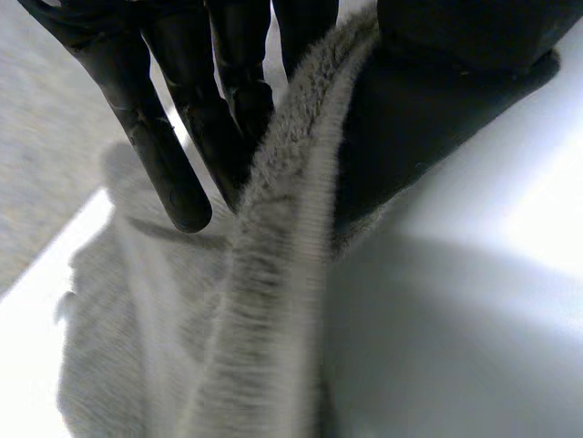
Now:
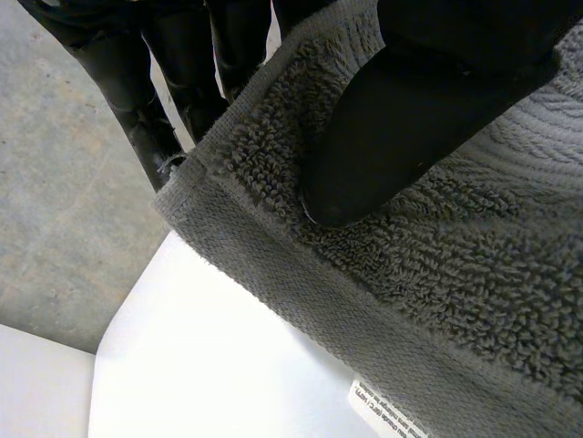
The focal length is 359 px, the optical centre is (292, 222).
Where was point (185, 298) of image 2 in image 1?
[2, 357]
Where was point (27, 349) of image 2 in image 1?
out of view
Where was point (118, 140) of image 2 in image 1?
out of view
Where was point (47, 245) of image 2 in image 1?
out of view
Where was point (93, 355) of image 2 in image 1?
out of view
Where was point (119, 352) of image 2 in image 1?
out of view
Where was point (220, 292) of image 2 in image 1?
[27, 355]
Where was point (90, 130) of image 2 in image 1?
out of view
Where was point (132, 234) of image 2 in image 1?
out of view
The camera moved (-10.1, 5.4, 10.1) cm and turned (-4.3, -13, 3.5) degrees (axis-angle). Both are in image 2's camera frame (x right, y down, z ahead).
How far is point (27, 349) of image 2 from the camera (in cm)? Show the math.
Match in image 1: out of view, so can't triangulate
Depth ~ 42.7 cm
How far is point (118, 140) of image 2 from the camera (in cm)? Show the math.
Match in image 1: out of view, so can't triangulate
Depth ~ 46.7 cm
